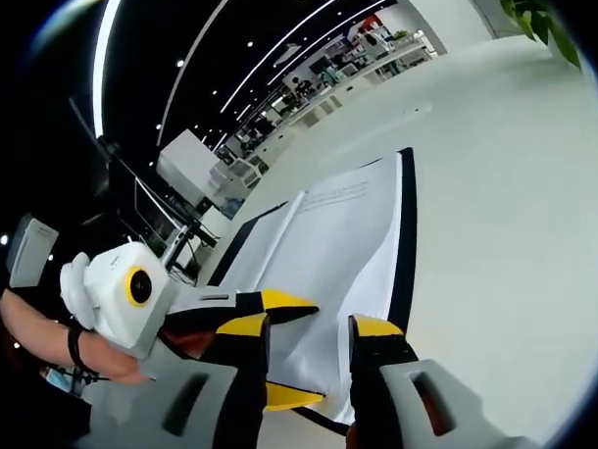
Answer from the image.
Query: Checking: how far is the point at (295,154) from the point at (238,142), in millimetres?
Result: The distance is about 4882 mm.
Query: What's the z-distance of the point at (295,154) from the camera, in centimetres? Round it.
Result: I'd estimate 76 cm.
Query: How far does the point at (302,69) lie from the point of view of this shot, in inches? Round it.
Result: That's 177 in.
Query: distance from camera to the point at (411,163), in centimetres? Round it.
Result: It's about 22 cm away.
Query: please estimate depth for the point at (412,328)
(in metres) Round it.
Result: Maybe 0.11 m.
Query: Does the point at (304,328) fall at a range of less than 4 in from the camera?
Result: Nope.
